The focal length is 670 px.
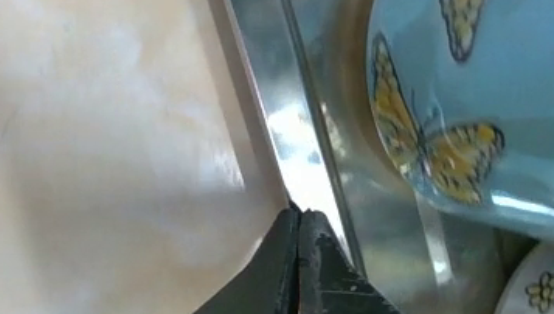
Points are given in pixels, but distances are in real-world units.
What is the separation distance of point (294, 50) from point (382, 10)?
2.2 cm

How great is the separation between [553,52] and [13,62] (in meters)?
0.10

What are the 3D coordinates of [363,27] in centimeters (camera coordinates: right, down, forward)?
(2.1, -3.2, 16.2)

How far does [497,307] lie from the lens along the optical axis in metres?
0.19

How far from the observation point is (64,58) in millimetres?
133

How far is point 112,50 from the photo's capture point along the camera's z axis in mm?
137

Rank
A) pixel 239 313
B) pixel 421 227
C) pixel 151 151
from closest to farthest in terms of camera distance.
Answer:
pixel 239 313, pixel 151 151, pixel 421 227

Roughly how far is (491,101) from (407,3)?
3.3 cm

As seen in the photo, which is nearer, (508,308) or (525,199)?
(525,199)

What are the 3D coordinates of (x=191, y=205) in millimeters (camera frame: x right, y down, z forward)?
(-19, 11, 149)

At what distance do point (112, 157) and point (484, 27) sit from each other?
7.9 cm

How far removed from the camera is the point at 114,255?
0.14 meters

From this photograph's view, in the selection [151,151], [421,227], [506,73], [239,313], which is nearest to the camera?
[239,313]

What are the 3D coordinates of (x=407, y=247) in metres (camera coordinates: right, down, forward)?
(0.035, 0.024, 0.180)

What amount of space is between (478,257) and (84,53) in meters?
0.12

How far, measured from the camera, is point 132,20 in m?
0.14

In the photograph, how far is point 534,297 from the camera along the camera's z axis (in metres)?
0.18

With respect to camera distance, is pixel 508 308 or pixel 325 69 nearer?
pixel 325 69

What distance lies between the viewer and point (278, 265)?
0.363 ft

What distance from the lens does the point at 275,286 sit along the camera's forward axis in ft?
0.33

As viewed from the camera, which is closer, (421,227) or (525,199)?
(525,199)

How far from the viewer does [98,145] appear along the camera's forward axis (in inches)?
5.44

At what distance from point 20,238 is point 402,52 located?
8.8cm
